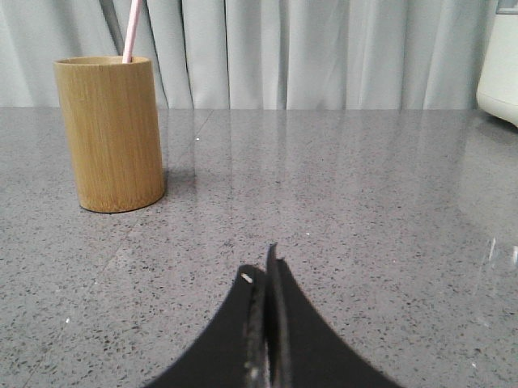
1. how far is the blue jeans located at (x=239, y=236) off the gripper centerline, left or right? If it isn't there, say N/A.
N/A
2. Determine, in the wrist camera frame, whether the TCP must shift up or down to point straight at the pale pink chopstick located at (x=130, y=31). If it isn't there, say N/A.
Shift up.
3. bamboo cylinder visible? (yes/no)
Yes.
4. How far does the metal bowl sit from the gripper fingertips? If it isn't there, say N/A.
N/A
